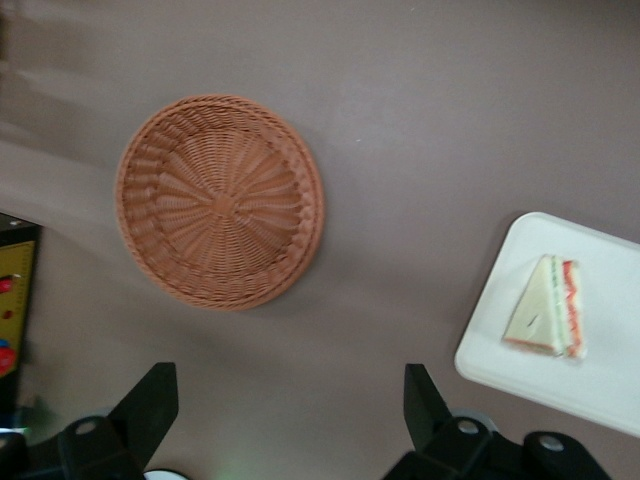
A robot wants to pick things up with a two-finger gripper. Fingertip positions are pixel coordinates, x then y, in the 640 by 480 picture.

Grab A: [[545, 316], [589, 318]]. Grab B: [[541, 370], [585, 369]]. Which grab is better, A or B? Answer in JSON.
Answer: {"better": "A", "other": "misses"}

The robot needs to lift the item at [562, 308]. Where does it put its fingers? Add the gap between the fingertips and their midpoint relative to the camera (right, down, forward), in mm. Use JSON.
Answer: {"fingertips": [[543, 320], [589, 345]], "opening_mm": 74, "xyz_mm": [343, 123, 541]}

